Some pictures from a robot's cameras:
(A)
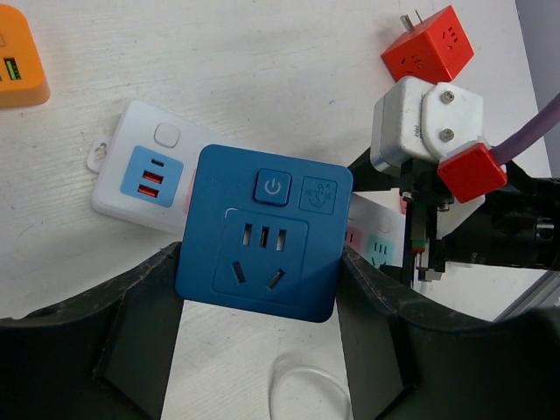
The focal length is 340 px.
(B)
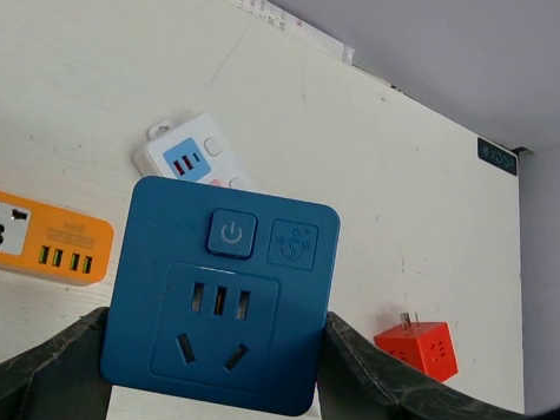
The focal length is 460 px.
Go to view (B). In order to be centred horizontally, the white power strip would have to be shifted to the right.
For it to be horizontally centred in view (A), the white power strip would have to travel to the right.
